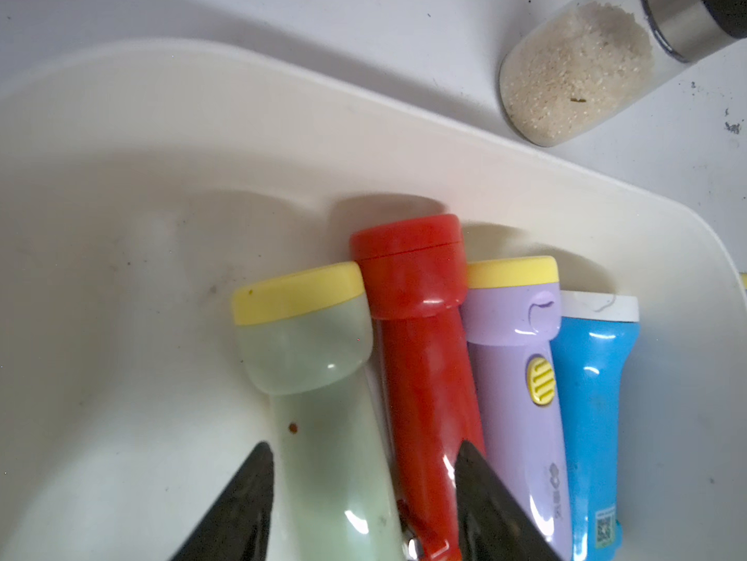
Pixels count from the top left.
> In the wrist view, how should the gripper be shifted to sit in line with the pale green flashlight located at (302,353)? Answer in a sentence.
The lateral and vertical move bringing the gripper in line with the pale green flashlight located at (302,353) is 1.9 centimeters to the left and 1.2 centimeters up.
> Let me know the depth of the pale green flashlight located at (302,353). Answer in a sentence.
Measured from the camera, the pale green flashlight located at (302,353) is 11.2 centimeters away.
